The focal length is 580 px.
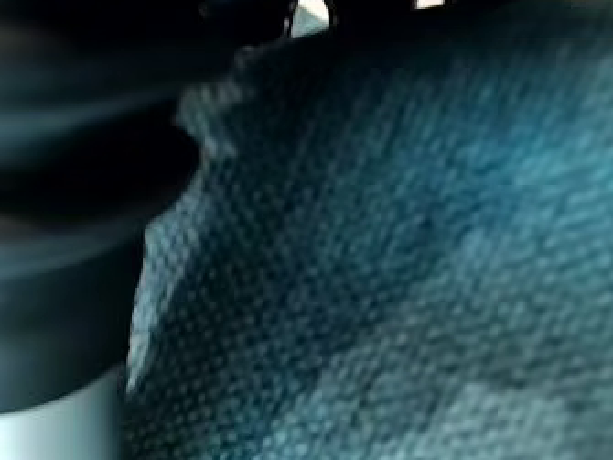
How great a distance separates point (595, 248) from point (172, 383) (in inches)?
2.28

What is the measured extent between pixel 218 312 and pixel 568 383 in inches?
1.78

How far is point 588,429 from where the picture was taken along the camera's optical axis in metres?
0.069

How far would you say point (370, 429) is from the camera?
7.6 cm

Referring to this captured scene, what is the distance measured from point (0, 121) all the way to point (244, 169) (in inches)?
1.70

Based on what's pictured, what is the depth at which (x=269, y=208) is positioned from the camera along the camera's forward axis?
3.27 inches

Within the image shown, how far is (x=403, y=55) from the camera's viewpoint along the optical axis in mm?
85

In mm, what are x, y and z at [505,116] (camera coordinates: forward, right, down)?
(78, 25, -14)

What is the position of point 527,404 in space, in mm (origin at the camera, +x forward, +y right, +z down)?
(72, 27, 21)

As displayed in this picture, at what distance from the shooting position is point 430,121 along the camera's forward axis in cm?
8.2

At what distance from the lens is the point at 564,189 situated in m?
0.075

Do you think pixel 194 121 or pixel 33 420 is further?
pixel 194 121

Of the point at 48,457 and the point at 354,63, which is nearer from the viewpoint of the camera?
the point at 48,457

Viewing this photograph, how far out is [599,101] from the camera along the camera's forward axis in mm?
75

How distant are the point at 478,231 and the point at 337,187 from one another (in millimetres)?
19

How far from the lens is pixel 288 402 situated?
78 mm

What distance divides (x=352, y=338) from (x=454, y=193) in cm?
2.3

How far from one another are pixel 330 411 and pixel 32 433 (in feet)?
0.128

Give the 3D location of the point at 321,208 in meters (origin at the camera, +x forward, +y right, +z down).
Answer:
(0.082, 0.002, -0.003)

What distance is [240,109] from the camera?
8.6 centimetres
